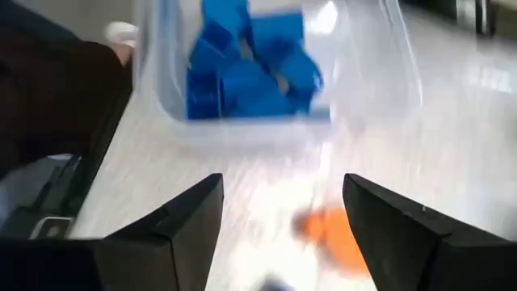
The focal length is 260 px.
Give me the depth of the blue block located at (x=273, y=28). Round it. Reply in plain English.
The camera is 0.29m from the blue block located at (x=273, y=28).
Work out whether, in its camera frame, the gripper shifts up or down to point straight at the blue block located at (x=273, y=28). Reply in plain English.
It has to go up to point at the blue block located at (x=273, y=28).
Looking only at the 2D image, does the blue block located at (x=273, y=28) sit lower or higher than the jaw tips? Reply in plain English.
In the 2D image, the blue block located at (x=273, y=28) appears higher than the jaw tips.
